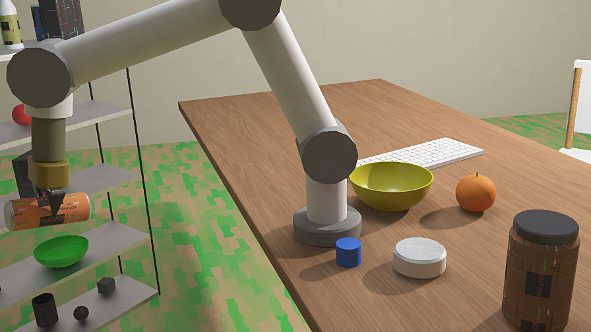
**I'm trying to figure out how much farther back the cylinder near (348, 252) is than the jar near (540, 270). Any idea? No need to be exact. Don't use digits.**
Eight inches.

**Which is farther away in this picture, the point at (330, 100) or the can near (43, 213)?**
The point at (330, 100).

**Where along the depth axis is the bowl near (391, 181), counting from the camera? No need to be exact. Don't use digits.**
Forty-eight inches.

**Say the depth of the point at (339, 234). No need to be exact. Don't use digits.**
Forty inches.

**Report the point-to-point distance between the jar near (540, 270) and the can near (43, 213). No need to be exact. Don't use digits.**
Thirty-one inches.

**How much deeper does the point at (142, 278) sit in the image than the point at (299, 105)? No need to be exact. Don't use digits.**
Sixty-two inches.

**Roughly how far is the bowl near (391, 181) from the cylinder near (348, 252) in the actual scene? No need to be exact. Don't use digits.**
Thirteen inches.

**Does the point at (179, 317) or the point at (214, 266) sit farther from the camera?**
The point at (214, 266).

